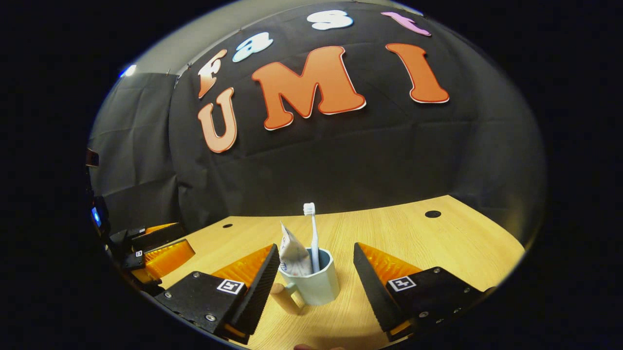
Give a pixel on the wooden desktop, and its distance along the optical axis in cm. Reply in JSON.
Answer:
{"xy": [413, 238], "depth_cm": 27.8}

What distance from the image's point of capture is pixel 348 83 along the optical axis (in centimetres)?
39.8

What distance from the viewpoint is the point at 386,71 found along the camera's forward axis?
0.34 m

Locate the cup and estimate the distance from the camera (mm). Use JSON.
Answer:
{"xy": [314, 282], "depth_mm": 151}

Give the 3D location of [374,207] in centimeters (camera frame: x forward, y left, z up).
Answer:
(53.2, -22.6, -11.6)

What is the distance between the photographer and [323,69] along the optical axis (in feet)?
1.30

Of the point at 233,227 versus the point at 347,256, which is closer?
the point at 347,256

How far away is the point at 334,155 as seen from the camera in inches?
20.23

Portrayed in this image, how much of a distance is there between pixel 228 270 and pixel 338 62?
0.61 m

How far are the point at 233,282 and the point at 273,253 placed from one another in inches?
2.45

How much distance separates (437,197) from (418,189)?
96mm

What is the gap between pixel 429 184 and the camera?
441 millimetres

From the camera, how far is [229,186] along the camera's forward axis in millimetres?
726

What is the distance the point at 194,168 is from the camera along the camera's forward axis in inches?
27.07

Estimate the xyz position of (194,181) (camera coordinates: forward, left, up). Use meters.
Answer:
(0.685, 0.657, -0.010)

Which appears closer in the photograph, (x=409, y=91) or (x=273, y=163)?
(x=409, y=91)

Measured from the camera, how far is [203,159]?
0.71 m

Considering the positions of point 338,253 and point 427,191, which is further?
point 427,191

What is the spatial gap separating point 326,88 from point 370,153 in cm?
28.4
